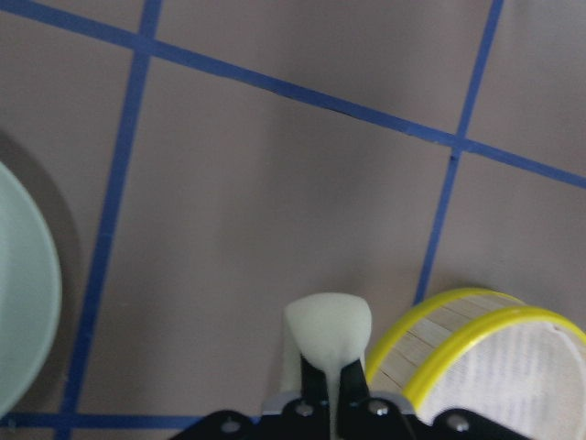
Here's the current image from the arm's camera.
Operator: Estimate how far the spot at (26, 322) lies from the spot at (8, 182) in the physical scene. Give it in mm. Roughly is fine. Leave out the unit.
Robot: 80
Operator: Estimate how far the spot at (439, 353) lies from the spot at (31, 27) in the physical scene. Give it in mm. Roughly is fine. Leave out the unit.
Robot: 316
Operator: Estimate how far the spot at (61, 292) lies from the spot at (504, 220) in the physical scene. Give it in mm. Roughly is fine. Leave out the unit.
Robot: 346
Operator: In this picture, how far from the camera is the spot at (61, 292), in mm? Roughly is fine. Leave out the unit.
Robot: 256
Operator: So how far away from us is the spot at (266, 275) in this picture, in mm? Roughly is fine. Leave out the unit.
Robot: 300
